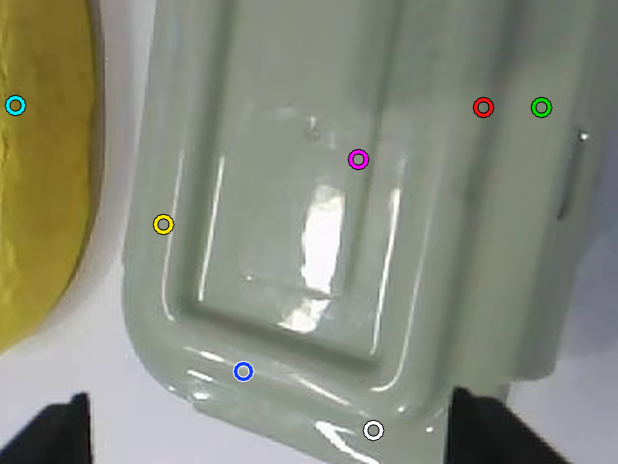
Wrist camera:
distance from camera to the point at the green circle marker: 0.171 m
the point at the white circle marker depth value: 0.186 m
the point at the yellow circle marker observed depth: 0.212 m
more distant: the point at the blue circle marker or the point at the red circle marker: the point at the blue circle marker
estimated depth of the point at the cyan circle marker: 0.273 m
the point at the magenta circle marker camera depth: 0.186 m
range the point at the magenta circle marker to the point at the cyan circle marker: 0.135 m
